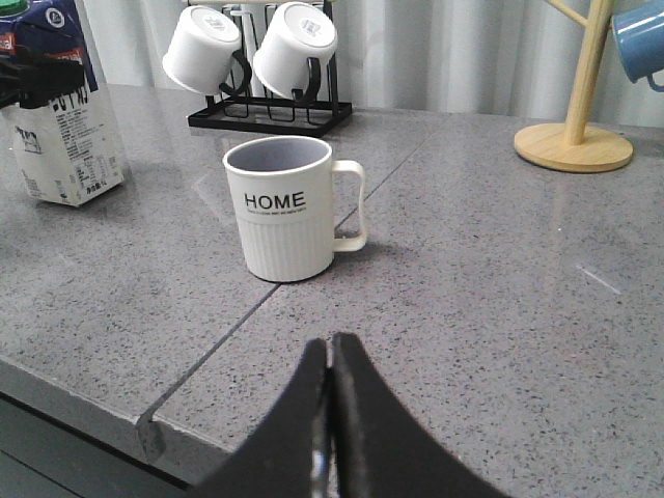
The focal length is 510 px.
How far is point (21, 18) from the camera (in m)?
0.451
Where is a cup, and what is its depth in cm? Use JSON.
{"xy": [280, 175], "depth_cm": 35.6}
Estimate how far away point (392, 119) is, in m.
0.743
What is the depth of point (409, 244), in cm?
44.5
